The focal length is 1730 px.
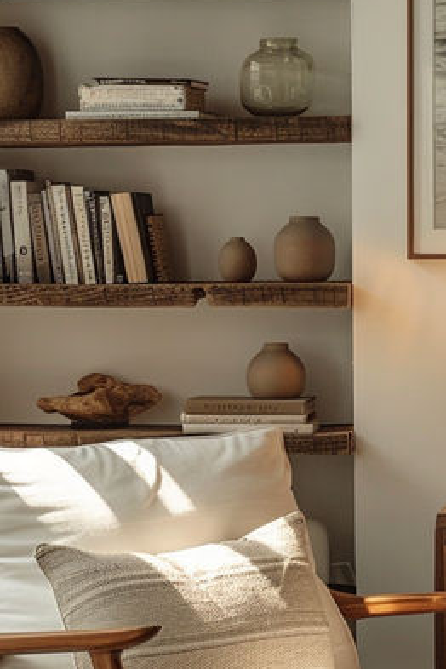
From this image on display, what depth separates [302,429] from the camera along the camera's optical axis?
3899 millimetres

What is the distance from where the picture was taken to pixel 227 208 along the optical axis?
4.20 m

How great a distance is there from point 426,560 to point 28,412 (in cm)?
106

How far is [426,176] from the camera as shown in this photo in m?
3.92

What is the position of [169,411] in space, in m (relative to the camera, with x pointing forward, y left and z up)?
(4.23, 0.13, -0.19)

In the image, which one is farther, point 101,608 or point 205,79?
point 205,79

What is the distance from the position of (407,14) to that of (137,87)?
0.63 m

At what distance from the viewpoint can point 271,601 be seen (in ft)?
10.4

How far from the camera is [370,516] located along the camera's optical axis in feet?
13.0

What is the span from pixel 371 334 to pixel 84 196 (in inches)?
29.1

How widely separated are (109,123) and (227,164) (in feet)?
1.16

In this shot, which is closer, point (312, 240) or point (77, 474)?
point (77, 474)

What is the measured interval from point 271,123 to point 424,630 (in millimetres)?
1215

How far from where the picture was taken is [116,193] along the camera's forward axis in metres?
4.11

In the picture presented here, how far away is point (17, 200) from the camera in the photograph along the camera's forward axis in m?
4.10

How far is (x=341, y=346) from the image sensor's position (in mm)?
4167

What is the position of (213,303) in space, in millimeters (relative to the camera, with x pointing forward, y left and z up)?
(3969, 21, 69)

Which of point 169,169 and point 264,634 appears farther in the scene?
point 169,169

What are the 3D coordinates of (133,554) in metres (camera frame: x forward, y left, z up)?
(3.17, 0.16, -0.40)

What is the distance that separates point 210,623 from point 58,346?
1.35 meters

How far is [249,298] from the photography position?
395 centimetres
